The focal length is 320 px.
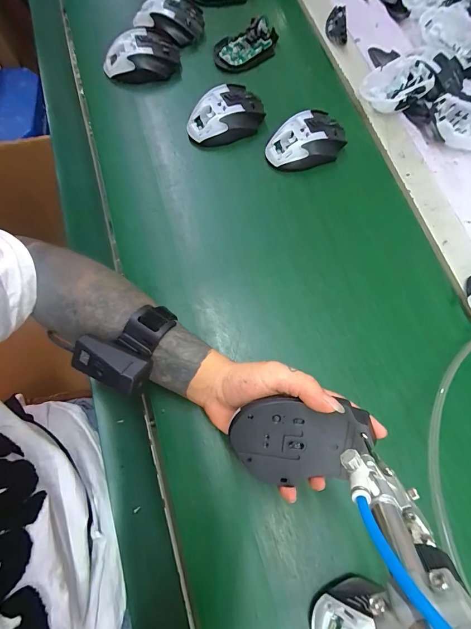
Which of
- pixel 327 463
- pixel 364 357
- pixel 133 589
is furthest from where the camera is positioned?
pixel 364 357

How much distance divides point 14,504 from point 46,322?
0.160 metres

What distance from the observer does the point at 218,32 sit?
52.6 centimetres

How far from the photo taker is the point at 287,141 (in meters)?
0.440

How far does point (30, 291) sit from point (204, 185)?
263 mm

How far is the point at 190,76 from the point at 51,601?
0.682 metres

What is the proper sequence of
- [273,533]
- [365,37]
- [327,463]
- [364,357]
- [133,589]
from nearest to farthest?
1. [327,463]
2. [133,589]
3. [273,533]
4. [364,357]
5. [365,37]

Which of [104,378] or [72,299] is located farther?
[72,299]

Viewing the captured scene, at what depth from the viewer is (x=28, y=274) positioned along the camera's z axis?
28.7 cm

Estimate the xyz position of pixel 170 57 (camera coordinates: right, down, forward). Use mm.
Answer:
(-102, -402, 495)

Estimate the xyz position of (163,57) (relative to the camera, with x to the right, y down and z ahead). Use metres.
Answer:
(-0.112, -0.400, 0.491)

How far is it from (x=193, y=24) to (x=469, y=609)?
729mm

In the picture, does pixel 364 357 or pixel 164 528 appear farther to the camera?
pixel 364 357

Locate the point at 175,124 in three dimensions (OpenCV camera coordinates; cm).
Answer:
(-9.1, -28.9, 47.9)

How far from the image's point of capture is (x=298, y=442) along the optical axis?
0.841 ft

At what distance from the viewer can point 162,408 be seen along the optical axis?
1.162 feet

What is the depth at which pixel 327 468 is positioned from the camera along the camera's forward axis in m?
0.258

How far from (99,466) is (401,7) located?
35.26 inches

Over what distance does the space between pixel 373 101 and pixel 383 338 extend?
0.354 meters

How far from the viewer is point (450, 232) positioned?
0.428m

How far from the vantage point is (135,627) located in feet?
0.898

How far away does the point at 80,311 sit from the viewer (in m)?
0.298

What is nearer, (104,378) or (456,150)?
(104,378)
